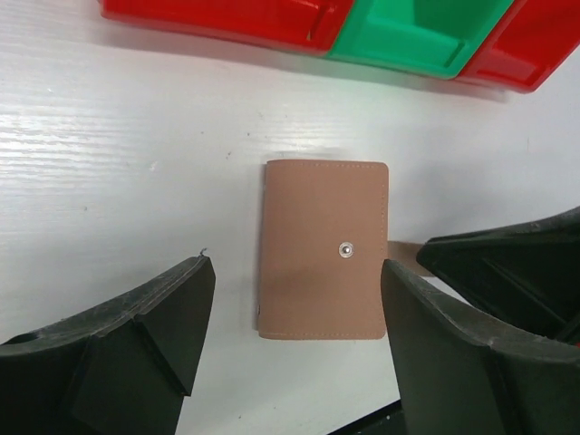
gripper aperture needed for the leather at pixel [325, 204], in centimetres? 7.8 cm
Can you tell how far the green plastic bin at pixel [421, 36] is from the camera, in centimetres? 25.3 cm
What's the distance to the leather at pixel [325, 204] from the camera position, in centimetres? 23.9 cm
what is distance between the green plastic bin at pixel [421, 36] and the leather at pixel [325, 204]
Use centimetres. 12.7 cm
